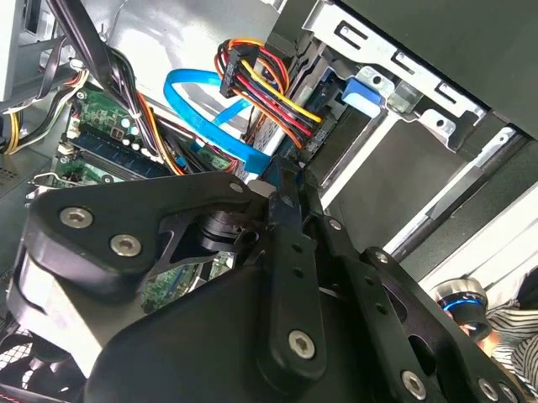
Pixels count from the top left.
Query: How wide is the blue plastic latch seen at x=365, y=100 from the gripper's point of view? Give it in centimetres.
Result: 1.0 cm
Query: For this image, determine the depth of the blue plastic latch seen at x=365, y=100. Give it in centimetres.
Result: 13.9 cm
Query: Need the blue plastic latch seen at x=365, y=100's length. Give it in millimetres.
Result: 17 mm
